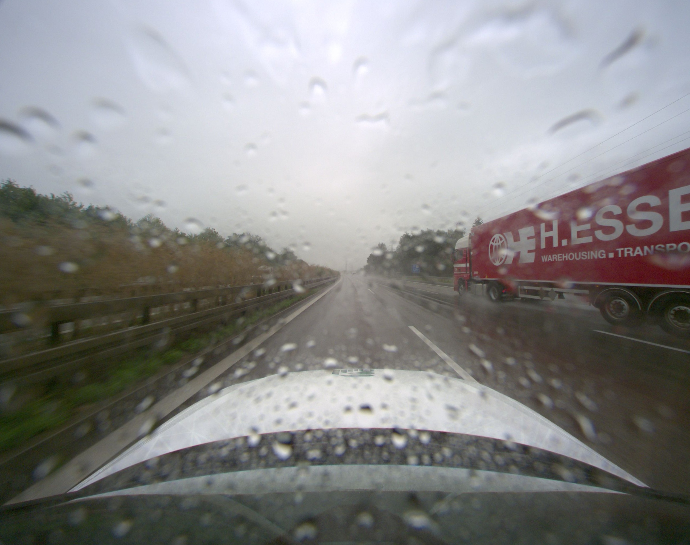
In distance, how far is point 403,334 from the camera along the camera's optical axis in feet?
20.7

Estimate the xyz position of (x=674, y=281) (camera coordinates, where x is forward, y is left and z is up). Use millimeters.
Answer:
(5670, -7127, -229)

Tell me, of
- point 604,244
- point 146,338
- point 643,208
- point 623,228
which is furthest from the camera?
point 604,244

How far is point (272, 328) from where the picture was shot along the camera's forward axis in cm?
724

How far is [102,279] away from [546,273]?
1234 cm

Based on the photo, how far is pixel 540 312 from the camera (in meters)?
9.28

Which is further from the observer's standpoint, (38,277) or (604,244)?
(604,244)

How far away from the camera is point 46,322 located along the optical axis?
279cm

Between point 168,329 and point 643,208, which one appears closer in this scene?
point 168,329

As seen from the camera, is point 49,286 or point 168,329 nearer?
point 49,286

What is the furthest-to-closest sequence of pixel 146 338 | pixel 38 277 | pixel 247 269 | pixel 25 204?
pixel 25 204 → pixel 247 269 → pixel 146 338 → pixel 38 277

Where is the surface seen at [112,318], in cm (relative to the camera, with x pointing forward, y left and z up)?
(433, 398, -78)

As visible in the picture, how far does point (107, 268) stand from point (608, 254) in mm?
11338

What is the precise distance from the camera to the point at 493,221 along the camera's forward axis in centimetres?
1263

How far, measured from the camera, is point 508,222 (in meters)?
11.4

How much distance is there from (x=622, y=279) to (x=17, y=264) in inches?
458

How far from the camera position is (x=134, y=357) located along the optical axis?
454cm

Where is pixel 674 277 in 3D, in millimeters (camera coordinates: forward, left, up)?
(5636, -7098, -139)

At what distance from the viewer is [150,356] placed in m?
4.01

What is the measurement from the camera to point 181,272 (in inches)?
253

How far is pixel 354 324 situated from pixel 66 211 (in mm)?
39357

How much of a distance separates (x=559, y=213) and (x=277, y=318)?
10.1 m

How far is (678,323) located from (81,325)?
36.8ft
